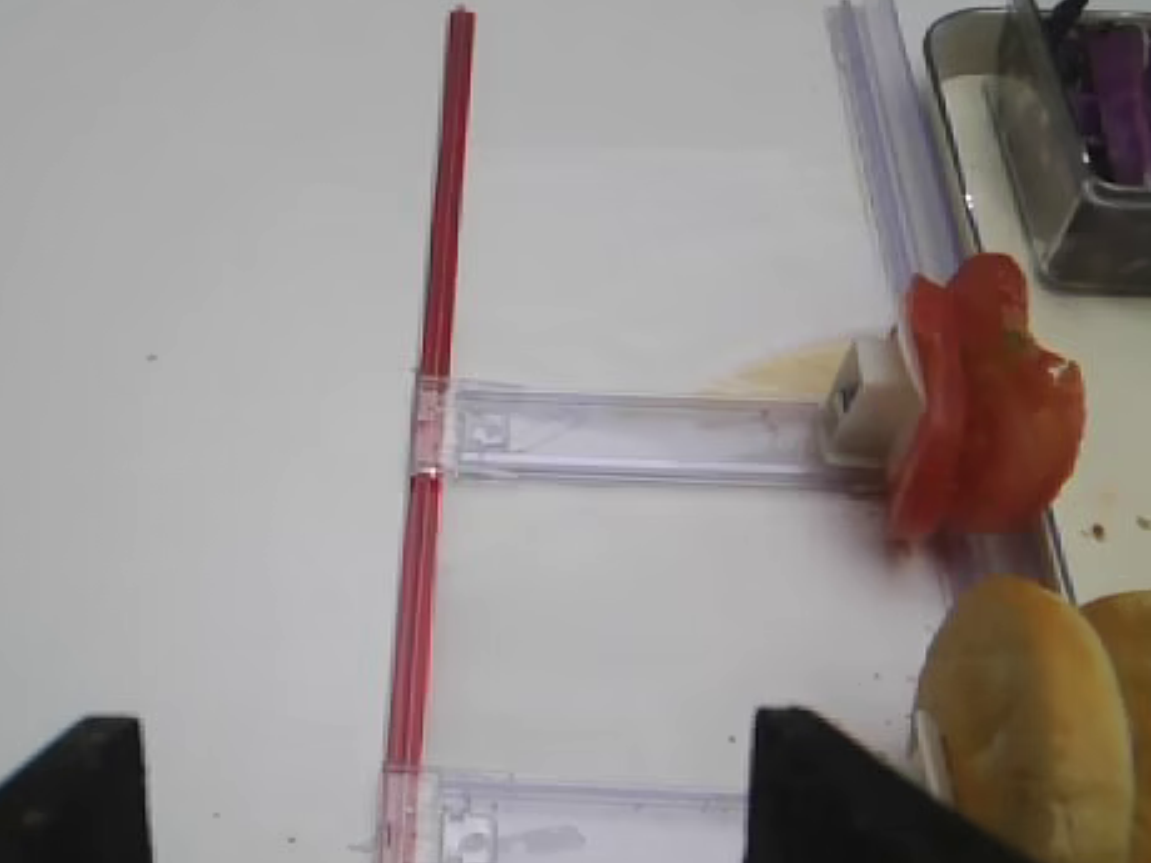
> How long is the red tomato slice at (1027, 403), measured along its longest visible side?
Around 53 mm, longest side.
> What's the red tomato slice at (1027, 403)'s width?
Looks like 31 mm.
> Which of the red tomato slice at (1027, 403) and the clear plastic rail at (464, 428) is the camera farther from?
I think the clear plastic rail.
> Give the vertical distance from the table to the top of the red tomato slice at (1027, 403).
It reaches 62 mm.
